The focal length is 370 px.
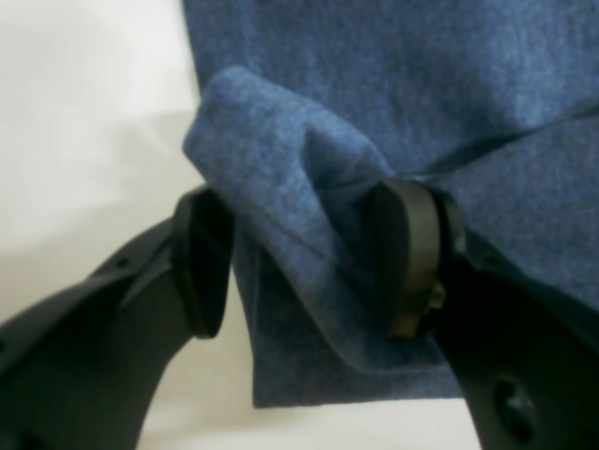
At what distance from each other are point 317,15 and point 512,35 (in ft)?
0.217

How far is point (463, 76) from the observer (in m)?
0.123

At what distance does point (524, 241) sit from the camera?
0.112m

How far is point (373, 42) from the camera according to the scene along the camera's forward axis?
0.126 meters

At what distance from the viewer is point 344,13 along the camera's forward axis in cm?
12.4

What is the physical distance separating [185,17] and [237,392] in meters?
0.138

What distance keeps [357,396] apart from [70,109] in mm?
149

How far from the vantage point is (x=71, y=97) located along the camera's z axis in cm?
13.6

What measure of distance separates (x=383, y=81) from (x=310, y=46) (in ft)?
0.094

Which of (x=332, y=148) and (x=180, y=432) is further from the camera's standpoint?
(x=180, y=432)

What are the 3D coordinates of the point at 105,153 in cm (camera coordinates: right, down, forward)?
(-7.1, -2.6, 13.7)

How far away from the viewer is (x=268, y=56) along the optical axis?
5.08 inches

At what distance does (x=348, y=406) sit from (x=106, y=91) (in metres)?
0.145

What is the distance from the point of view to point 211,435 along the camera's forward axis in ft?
0.494

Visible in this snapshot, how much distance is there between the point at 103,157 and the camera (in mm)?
137

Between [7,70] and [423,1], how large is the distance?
0.154 m

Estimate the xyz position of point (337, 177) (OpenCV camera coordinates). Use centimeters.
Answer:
(1.2, -1.4, 11.1)

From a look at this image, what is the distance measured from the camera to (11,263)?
153 millimetres

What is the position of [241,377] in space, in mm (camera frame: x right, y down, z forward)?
(-23, 60, 144)
